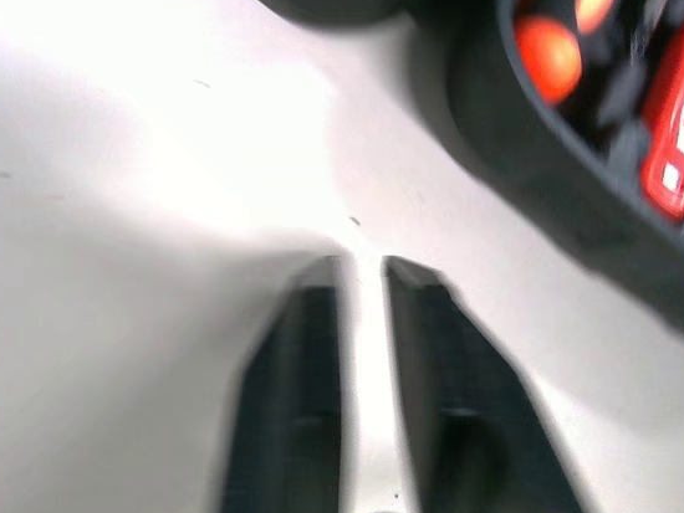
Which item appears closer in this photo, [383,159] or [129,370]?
[129,370]

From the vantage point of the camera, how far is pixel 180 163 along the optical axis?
0.102 m

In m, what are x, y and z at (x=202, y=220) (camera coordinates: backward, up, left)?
(-0.101, 0.008, 0.029)

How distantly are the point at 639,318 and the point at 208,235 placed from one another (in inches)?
5.20

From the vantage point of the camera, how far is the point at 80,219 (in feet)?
0.305

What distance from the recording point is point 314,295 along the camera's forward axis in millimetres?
82

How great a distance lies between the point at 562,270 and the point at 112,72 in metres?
0.126

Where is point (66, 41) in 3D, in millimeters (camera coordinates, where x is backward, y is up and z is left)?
(-96, 44, 56)

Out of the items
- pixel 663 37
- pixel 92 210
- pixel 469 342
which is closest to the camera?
pixel 469 342

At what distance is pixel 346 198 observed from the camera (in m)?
0.115

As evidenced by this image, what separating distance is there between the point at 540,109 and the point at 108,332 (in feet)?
0.346

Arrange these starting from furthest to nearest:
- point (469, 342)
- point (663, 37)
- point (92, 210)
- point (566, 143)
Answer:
point (663, 37) > point (566, 143) > point (92, 210) > point (469, 342)

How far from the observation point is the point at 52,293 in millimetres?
89

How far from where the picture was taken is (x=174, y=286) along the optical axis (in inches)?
3.82

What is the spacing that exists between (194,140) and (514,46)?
7.6 centimetres

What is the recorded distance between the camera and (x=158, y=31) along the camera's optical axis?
0.104 meters

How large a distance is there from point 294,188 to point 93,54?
1.96 inches

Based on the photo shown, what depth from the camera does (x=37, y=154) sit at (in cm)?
9.2

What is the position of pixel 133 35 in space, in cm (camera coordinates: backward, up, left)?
(-10.1, 4.7, 4.4)

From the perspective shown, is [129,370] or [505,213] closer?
[129,370]

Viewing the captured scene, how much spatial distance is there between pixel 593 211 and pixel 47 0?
0.139 m

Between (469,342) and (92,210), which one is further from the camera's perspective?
(92,210)

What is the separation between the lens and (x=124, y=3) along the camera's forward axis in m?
0.102
